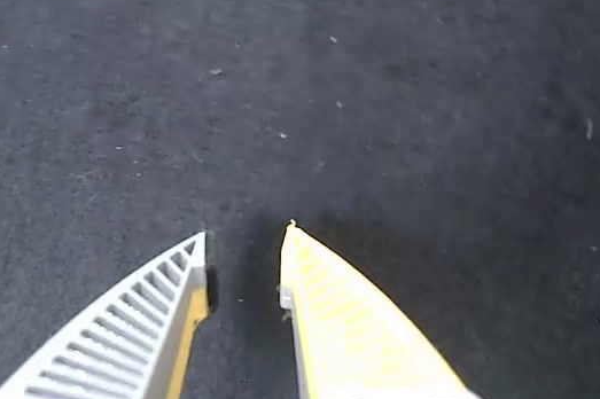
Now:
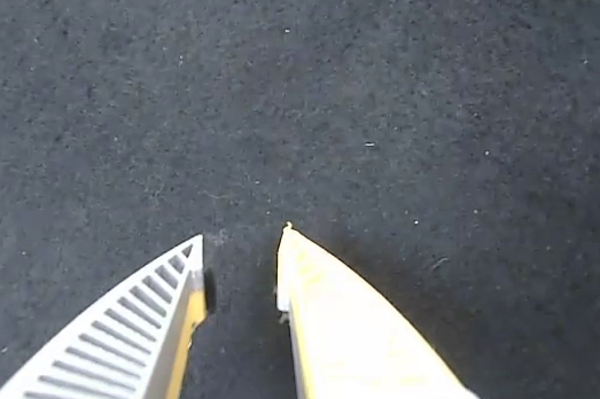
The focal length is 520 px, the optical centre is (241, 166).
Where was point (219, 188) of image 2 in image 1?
[84, 166]
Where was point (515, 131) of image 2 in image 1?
[360, 7]
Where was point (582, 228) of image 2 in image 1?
[454, 85]
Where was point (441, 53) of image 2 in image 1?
out of view
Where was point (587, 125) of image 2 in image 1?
out of view
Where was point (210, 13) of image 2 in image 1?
out of view
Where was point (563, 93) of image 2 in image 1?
out of view
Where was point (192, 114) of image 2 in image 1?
[34, 100]
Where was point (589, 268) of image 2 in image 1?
[472, 124]
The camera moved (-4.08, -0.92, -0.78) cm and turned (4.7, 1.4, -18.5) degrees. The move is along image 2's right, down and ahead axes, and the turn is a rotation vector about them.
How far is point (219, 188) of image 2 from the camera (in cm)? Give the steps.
Match in image 1: (84, 166)
Lens distortion: small
Without the rotation = (84, 166) rotated by (-4.7, -1.4, 18.5) degrees = (72, 156)
Disparity in x = 72 - 219 = -147 px
Pixels from centre = 72 - 241 = -169 px
Depth = (focal length * move right - pixels from centre * move ahead) / disparity = (520 * (-4.08) - (-169) * (-0.78)) / (-147) = (-2121.6 - 131.82) / (-147) = -2253.42 / (-147) = 15.3 cm
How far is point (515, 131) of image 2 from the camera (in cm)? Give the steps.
Match in image 1: (360, 7)
Lens distortion: small
Without the rotation = (360, 7) rotated by (-4.7, -1.4, 18.5) degrees = (381, 95)
Disparity in x = 381 - 515 = -134 px
Pixels from centre = 381 - 241 = 140 px
Depth = (focal length * move right - pixels from centre * move ahead) / disparity = (520 * (-4.08) - 140 * (-0.78)) / (-134) = (-2121.6 - (-109.2)) / (-134) = -2012.4 / (-134) = 15.0 cm
